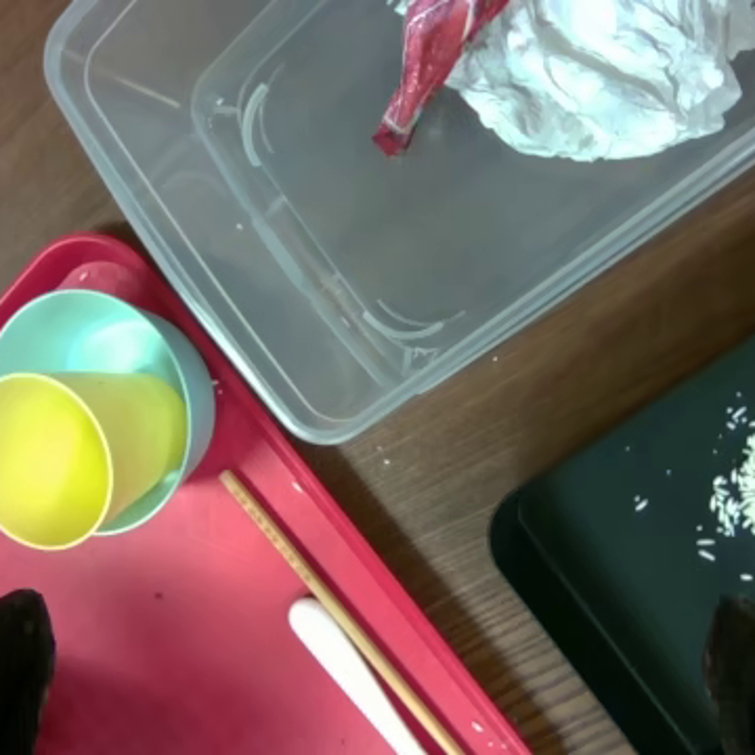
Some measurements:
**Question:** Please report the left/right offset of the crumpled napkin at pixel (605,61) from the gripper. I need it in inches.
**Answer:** 3.4 inches right

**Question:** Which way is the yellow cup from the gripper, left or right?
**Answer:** left

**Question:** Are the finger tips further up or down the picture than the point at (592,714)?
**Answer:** up

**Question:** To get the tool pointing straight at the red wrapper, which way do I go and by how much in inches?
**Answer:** 0.8 inches right, 2.9 inches up

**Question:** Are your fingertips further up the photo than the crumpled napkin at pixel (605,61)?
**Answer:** no

